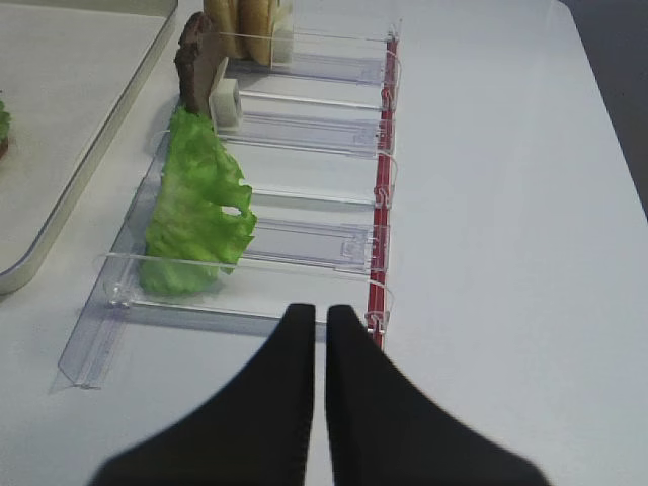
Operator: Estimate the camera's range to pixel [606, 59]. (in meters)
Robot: 0.566 meters
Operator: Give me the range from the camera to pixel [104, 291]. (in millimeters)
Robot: 327 millimeters
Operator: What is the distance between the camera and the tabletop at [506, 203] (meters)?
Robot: 0.389 meters
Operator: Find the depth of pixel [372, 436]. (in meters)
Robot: 0.064 meters
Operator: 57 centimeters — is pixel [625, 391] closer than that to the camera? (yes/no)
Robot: yes
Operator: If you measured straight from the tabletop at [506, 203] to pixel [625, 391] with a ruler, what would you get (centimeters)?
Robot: 15.3 centimeters
